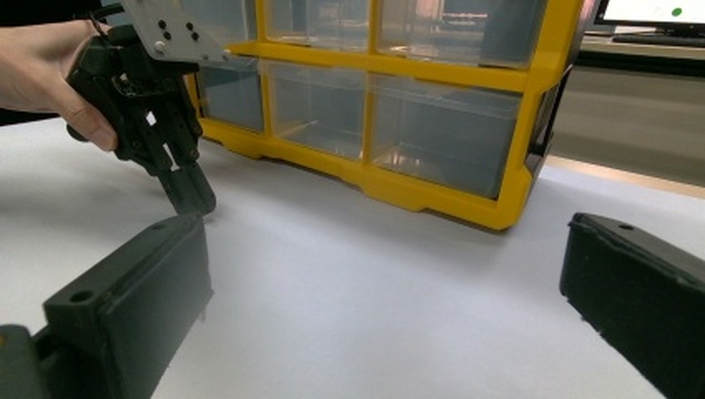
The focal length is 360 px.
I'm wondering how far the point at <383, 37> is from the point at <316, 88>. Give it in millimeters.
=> 83 millimeters
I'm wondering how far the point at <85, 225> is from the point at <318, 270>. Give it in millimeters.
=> 188 millimeters
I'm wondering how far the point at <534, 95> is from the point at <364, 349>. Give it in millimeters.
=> 182 millimeters
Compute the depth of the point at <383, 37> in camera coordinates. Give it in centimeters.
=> 27.5 centimeters
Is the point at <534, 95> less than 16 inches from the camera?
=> yes
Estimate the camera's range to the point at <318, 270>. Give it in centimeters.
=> 23.7 centimeters
